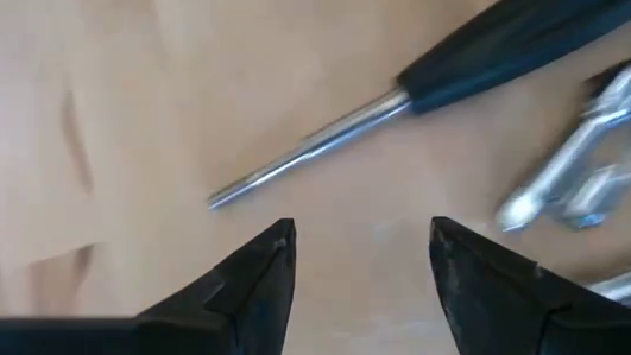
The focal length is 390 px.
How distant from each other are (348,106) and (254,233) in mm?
62

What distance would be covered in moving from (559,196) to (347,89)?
0.09 metres

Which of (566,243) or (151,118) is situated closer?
(566,243)

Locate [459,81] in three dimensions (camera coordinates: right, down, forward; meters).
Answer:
(0.049, -0.033, 0.129)

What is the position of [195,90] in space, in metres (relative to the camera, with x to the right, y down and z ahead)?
(-0.049, -0.035, 0.158)

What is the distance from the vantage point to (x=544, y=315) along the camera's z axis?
6.1cm

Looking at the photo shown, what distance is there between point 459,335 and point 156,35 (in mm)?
158

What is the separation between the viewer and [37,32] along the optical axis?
0.17m

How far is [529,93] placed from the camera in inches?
5.69

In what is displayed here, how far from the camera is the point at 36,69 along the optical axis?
0.547ft

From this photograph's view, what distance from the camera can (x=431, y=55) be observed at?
0.14 metres

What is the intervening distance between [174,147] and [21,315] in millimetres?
87

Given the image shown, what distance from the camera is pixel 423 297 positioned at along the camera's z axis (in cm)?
14.1

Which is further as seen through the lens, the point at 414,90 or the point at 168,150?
the point at 168,150

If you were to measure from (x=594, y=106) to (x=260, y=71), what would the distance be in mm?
126

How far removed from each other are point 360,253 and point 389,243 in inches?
0.44

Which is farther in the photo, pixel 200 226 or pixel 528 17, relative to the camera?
pixel 200 226

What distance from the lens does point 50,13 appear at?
16.9cm

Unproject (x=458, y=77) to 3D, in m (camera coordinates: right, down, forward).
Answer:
(0.049, -0.034, 0.129)

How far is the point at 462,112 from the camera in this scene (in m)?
0.15

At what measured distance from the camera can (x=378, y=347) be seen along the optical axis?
14.1 centimetres
